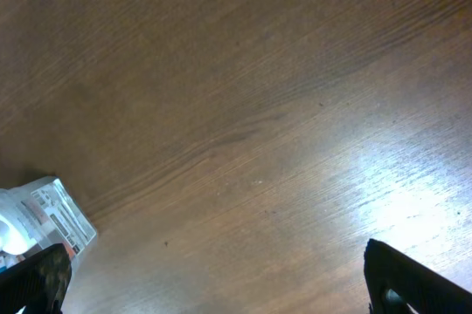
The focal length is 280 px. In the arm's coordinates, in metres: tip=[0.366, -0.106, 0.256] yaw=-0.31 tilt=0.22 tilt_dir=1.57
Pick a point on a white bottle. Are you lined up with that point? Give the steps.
White bottle: pixel (2, 235)
Going straight down, the gripper lands at: (222, 138)
Offset right in the image ≈ -0.219 m
Offset up in the image ≈ -0.087 m
Image right, in the arm's axes = (cos(yaw), sin(yaw)) = (cos(-0.31), sin(-0.31)) = (0.952, -0.305)
Image up, in the arm's axes = (-sin(yaw), cos(yaw)) = (0.305, 0.952)
Move = offset right * image right + offset up * image up = -0.219 * (0.952, -0.305) + (-0.087) * (0.305, 0.952) = (-0.235, -0.016) m
Goal = tip + move = (0.366, -0.106) + (-0.235, -0.016) = (0.131, -0.122) m
Length of the move = sqrt((-0.235)^2 + (-0.016)^2) = 0.236 m
Lined up (within 0.02 m)? 0.236 >= 0.02, so no
